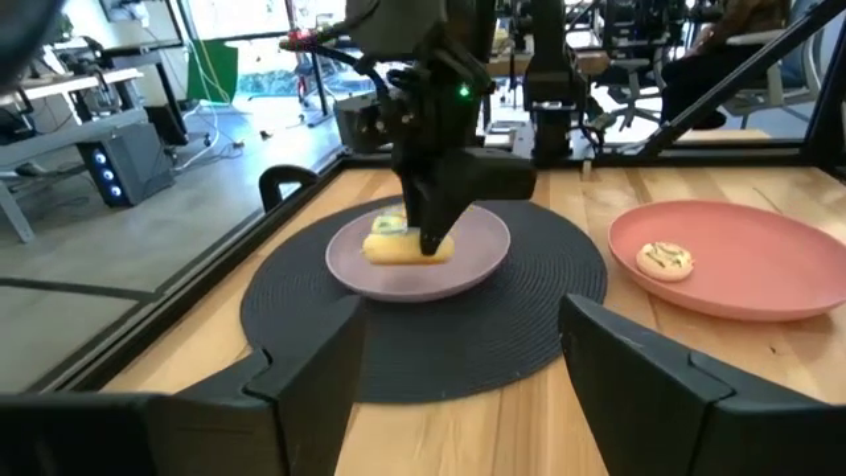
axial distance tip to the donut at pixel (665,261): 27cm.
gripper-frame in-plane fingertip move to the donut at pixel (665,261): 21cm to the right / 10cm down.
